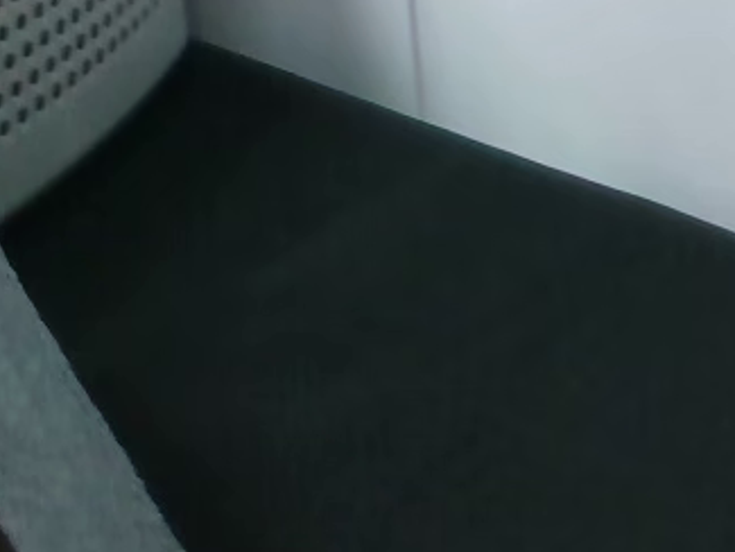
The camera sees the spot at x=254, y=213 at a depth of 0.503 meters.
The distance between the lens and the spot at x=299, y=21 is 0.656 meters.
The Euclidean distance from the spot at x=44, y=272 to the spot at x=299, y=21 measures 0.228 meters.
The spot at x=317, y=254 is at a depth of 0.476 meters.
